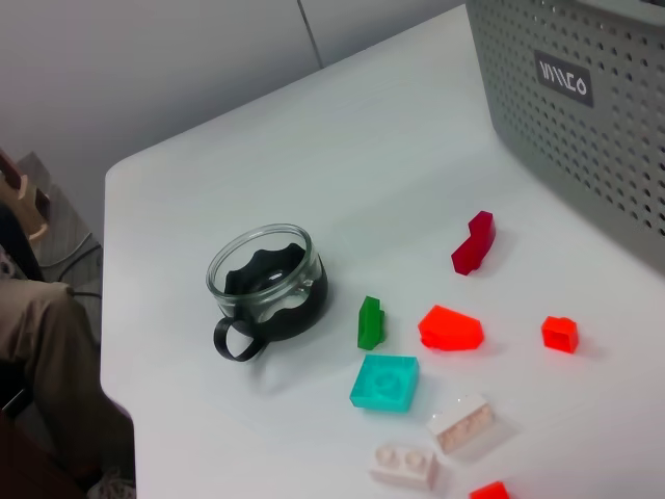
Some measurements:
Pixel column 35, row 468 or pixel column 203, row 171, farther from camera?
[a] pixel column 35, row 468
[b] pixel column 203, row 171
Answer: a
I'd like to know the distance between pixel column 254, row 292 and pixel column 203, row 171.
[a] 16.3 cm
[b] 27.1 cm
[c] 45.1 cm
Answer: b
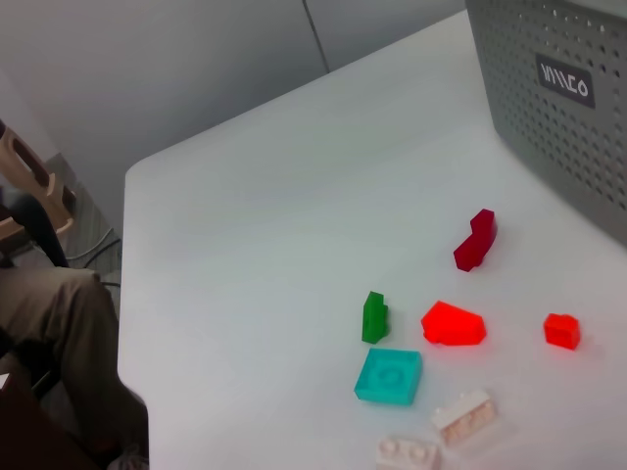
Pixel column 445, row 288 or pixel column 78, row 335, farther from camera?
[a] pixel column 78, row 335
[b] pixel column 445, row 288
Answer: a
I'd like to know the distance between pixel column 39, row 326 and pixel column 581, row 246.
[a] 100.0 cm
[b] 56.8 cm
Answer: a
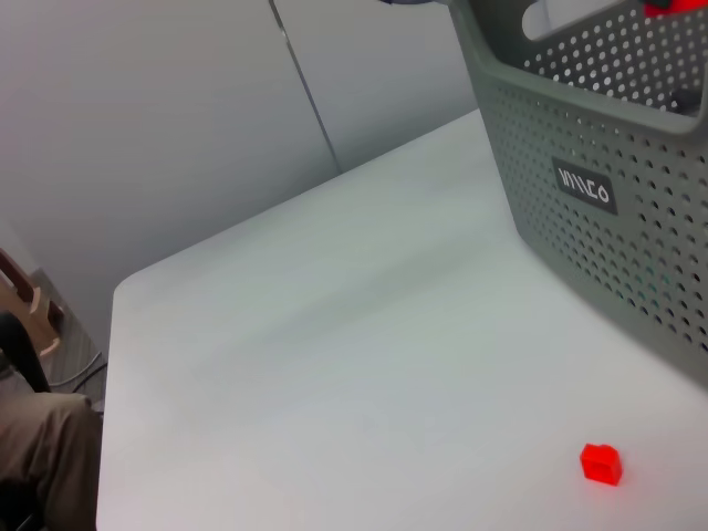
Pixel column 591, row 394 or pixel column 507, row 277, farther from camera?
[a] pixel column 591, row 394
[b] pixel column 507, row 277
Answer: b
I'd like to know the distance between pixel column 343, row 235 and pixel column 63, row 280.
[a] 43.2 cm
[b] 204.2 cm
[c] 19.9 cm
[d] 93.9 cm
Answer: a
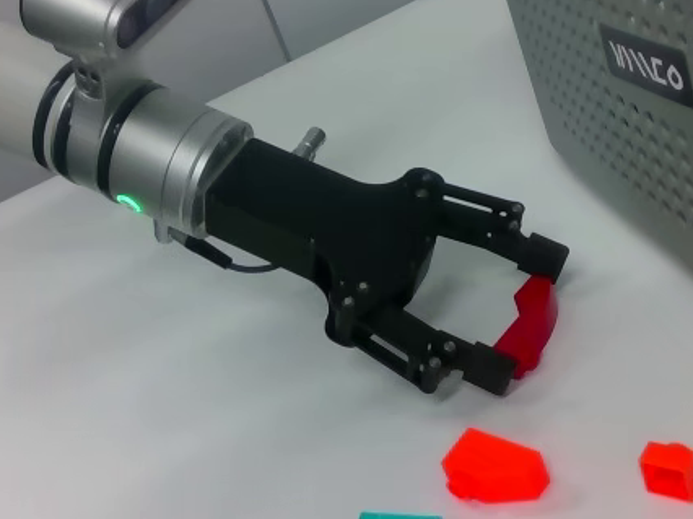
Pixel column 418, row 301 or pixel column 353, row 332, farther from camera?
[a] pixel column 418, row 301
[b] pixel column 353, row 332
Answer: a
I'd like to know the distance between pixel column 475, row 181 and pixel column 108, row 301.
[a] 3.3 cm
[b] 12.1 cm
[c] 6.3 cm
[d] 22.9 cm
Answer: d
